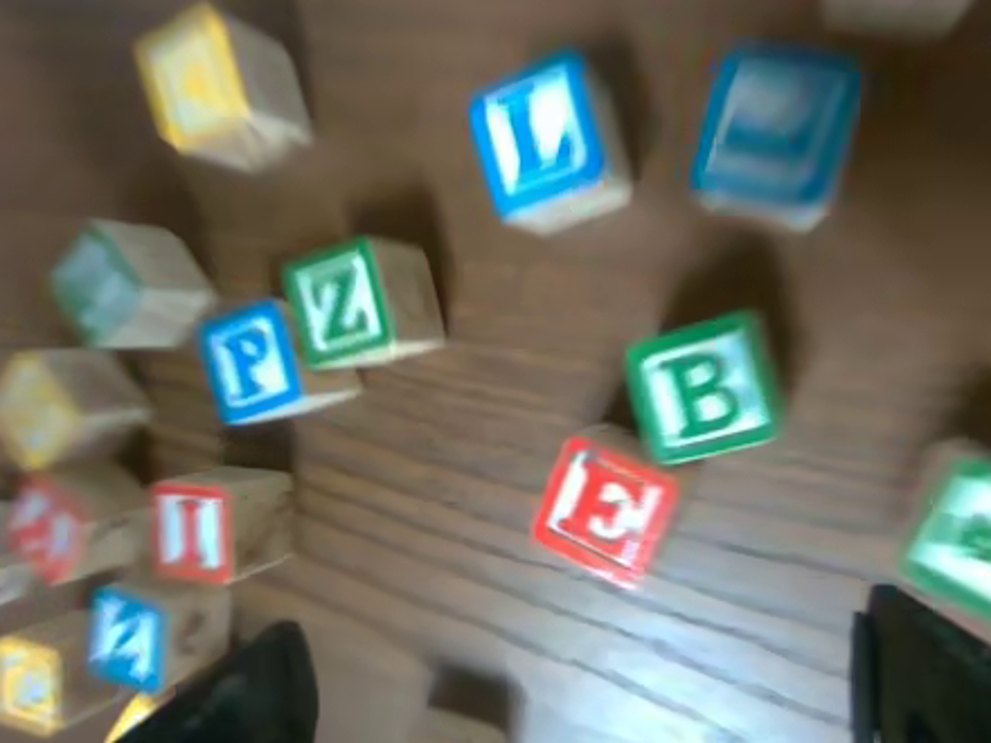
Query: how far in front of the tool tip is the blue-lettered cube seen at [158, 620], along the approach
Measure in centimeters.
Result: 10.8
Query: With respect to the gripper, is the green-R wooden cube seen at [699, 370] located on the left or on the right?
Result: right
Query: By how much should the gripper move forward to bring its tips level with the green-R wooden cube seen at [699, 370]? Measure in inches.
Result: 3.4
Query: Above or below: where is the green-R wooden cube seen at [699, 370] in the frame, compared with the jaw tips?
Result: above
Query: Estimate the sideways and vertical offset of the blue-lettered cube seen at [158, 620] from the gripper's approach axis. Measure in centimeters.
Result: 13.0 to the left, 8.8 down
